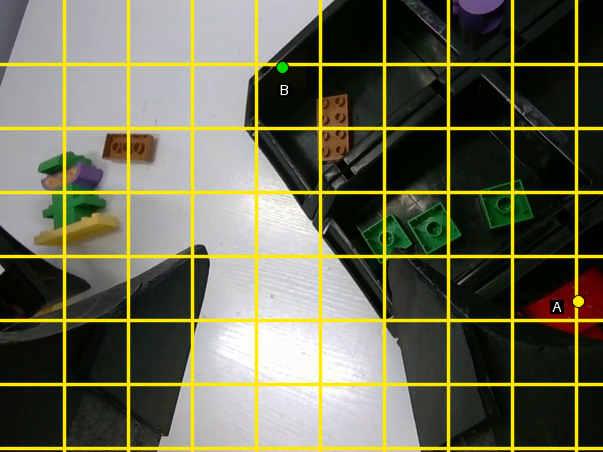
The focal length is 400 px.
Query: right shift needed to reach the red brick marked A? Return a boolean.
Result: true
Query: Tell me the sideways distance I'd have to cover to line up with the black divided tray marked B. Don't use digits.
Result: left two centimetres
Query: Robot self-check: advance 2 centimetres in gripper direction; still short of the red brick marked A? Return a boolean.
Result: true
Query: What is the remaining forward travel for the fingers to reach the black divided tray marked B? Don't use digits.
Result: twenty-three centimetres
